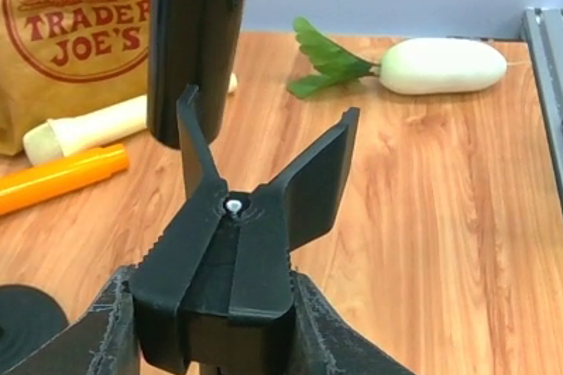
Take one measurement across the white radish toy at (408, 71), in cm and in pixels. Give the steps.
Physical span ~ 19.5 cm
Edges: (309, 58), (495, 83)
Span in pixels = sqrt((495 - 309)**2 + (83 - 58)**2) = 188 px
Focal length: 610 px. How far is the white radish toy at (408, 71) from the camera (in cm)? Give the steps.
Depth = focal length * physical span / span in pixels = 610 * 19.5 / 188 = 63.3 cm
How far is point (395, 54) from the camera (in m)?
0.638
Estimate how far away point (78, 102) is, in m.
0.616
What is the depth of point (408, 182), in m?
0.566
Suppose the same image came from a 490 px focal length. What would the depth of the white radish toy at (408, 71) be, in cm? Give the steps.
Depth = focal length * physical span / span in pixels = 490 * 19.5 / 188 = 50.8 cm
